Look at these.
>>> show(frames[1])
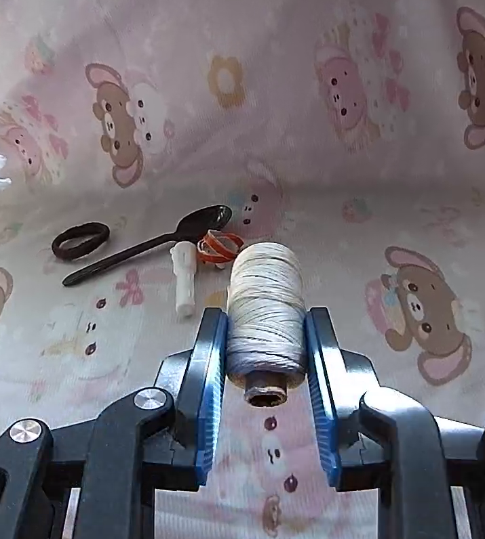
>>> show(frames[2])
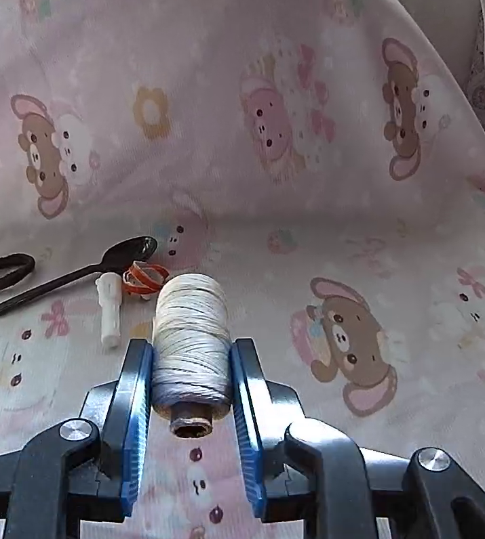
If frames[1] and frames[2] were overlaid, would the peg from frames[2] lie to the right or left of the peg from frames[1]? left
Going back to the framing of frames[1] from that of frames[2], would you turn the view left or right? left
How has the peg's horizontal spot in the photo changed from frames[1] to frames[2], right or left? left
